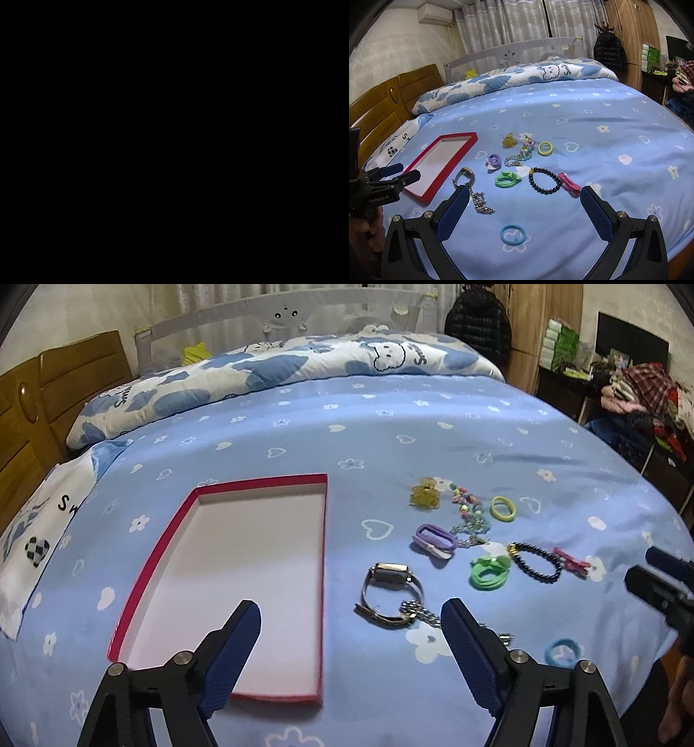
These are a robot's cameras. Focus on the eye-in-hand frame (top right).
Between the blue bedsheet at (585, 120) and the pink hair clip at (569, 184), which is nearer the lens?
The pink hair clip

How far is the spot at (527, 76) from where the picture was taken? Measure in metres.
0.957 m

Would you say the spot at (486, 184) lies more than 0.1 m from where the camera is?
Yes

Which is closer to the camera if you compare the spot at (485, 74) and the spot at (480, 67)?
The spot at (485, 74)

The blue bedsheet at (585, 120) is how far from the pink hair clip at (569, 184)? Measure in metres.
0.280 m

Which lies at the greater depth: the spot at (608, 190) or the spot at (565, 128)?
The spot at (565, 128)

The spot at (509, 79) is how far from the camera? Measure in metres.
0.962 m

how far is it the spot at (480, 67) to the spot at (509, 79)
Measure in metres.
0.839 m

